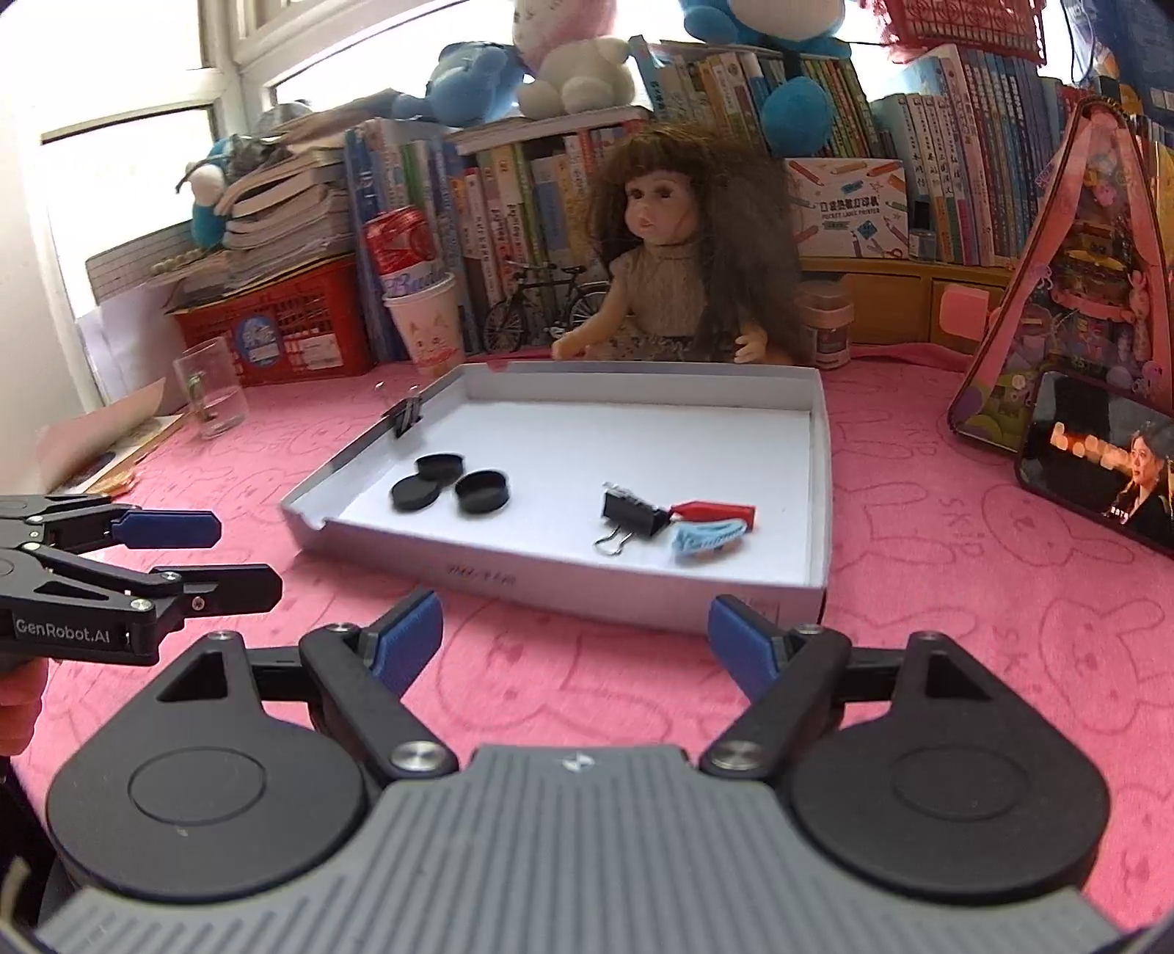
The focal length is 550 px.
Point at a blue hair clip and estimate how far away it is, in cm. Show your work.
Pixel: (695, 538)
Endpoints: (672, 539), (743, 535)
Size in the image = √((743 − 672)² + (539 − 535)²) = 71 px
True size ≈ 3.6 cm
Distance = focal length × true size / size in the image = 550 × 3.6 / 71 = 27.9 cm
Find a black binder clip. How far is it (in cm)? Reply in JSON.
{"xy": [629, 514], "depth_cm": 29.0}
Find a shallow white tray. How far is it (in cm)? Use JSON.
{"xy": [666, 432], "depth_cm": 38.1}
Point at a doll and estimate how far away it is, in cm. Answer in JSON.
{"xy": [690, 216], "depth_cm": 39.3}
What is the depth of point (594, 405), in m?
0.44
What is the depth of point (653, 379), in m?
0.41
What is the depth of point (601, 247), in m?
0.48
